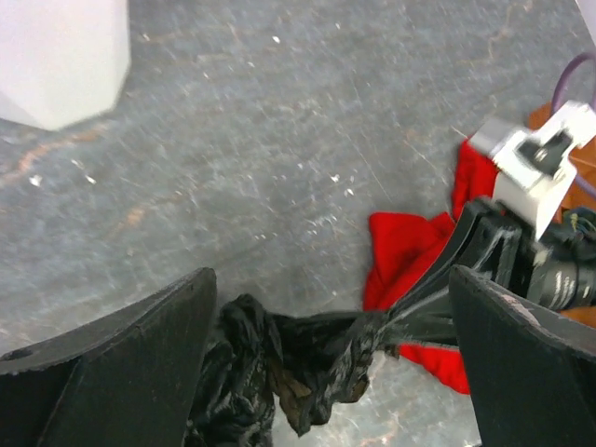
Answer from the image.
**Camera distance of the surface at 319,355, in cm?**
Roughly 29.5 centimeters

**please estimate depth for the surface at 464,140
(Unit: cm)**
Roughly 56.8 centimeters

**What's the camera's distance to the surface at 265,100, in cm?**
Roughly 50.4 centimeters

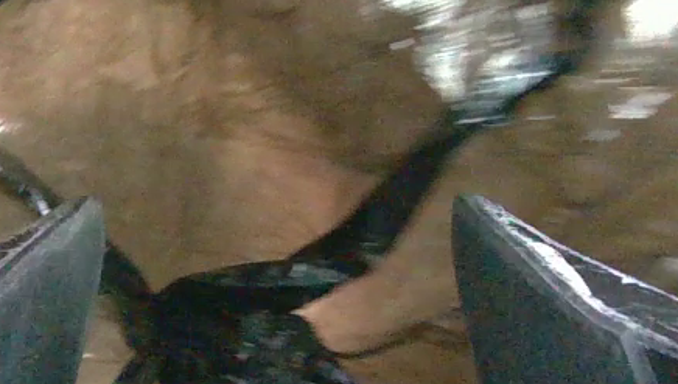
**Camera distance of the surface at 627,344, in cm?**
Roughly 7.8 centimeters

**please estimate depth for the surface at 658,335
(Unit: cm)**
Roughly 7.8 centimeters

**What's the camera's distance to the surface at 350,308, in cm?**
Roughly 18.9 centimeters

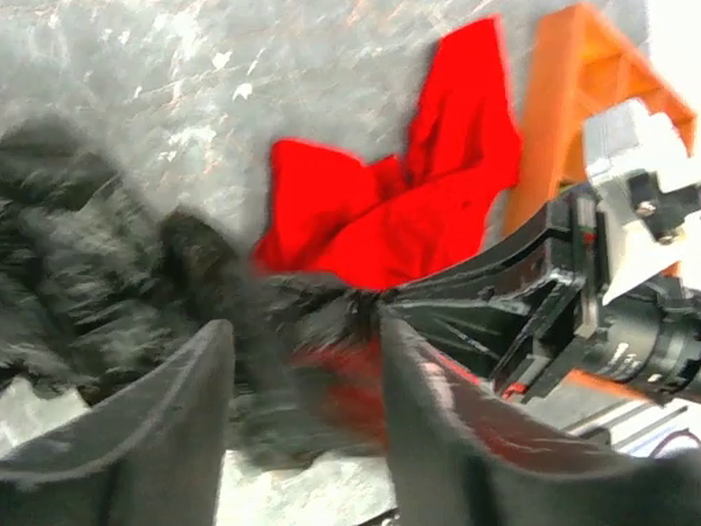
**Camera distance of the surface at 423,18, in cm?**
Roughly 50.0 centimeters

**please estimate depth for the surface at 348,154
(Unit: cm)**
Roughly 43.1 centimeters

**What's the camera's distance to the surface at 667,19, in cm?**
Roughly 76.6 centimeters

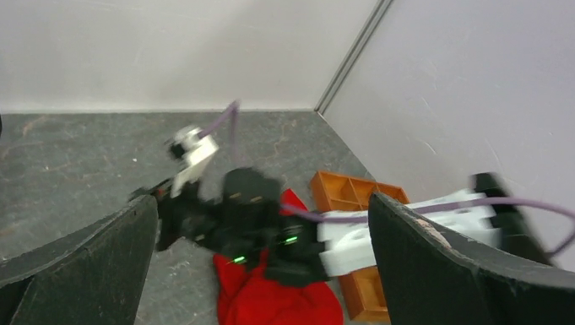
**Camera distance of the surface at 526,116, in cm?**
Roughly 79.2 centimeters

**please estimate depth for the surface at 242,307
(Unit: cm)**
Roughly 55.7 centimeters

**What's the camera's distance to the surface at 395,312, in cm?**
Roughly 12.1 centimeters

